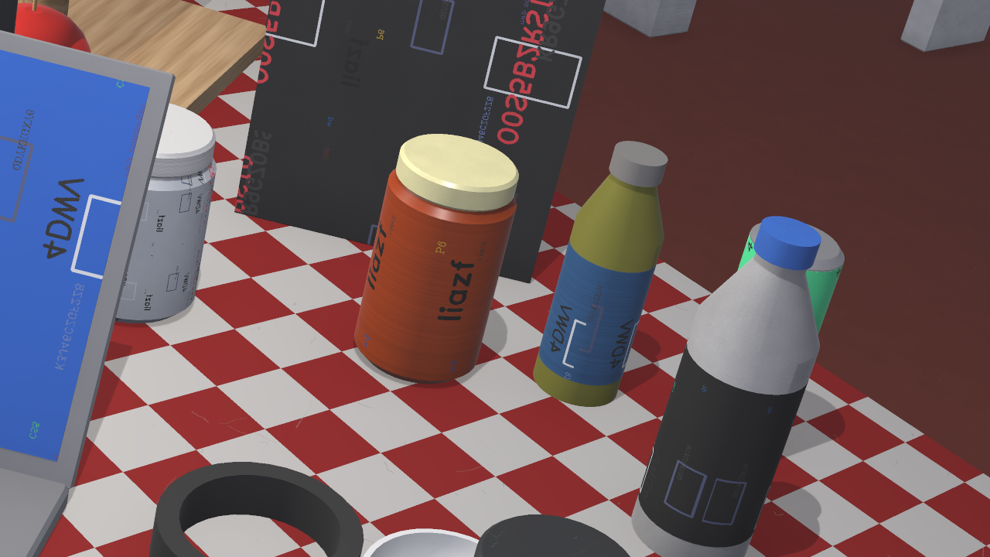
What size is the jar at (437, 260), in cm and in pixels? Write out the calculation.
Physical size ≈ 14.0 cm
Edge pixels: (411, 381), (464, 137)
Apparent size = √((464 − 411)² + (381 − 137)²) = 250 px
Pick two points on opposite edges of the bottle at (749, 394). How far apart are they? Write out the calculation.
Physical size ≈ 6.2 cm
Edge pixels: (677, 371), (796, 410)
Apparent size = √((796 − 677)² + (410 − 371)²) = 125 px
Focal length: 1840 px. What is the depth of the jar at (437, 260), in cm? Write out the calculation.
Depth = focal length × physical size ÷ apparent size = 1840 × 14.0 ÷ 250 = 103.0 cm
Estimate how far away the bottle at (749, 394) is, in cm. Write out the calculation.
Depth = focal length × physical size ÷ apparent size = 1840 × 6.2 ÷ 125 = 91.3 cm
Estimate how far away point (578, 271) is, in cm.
102.3
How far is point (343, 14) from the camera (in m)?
1.098
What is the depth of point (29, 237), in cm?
86.5
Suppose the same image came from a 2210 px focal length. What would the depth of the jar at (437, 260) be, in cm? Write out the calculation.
Depth = focal length × physical size ÷ apparent size = 2210 × 14.0 ÷ 250 = 123.8 cm
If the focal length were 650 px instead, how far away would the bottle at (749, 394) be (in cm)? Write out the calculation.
Depth = focal length × physical size ÷ apparent size = 650 × 6.2 ÷ 125 = 32.2 cm
